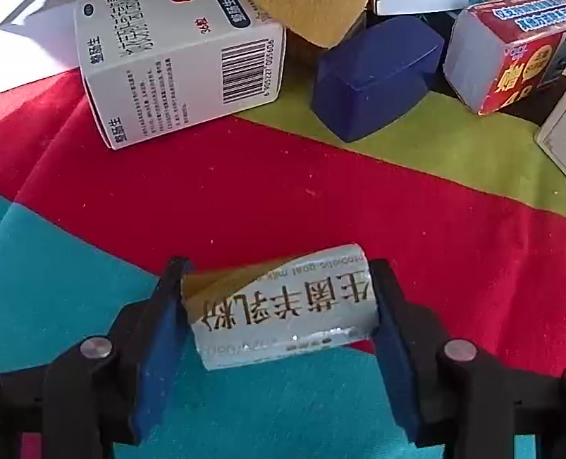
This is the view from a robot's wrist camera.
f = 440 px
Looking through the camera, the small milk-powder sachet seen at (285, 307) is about 10 centimetres away.
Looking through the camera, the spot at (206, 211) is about 14 centimetres away.
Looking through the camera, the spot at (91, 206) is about 14 centimetres away.
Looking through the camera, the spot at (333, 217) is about 14 centimetres away.
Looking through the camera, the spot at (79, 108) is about 16 centimetres away.
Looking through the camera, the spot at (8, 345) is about 12 centimetres away.
